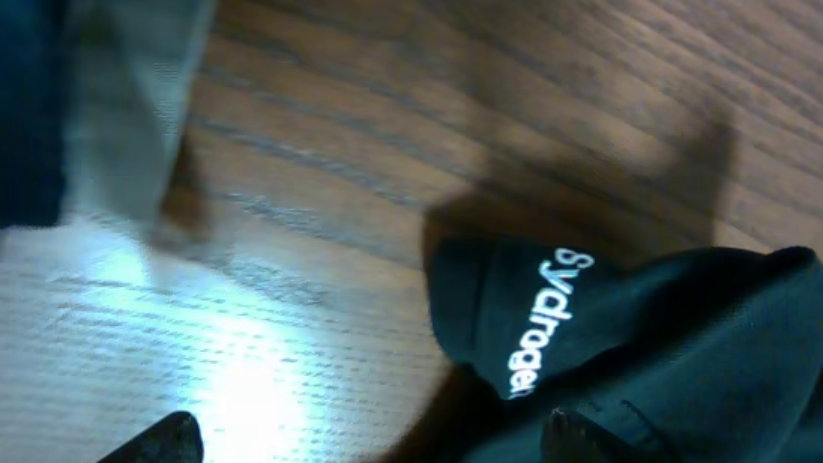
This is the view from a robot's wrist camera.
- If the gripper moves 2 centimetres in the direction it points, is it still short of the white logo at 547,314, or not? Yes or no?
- Yes.
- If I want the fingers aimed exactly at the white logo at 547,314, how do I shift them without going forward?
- Right by 4.7 centimetres, up by 0.4 centimetres.
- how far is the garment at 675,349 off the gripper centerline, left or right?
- Right by 8.1 centimetres.
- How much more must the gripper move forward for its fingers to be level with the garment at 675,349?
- 3.5 centimetres.
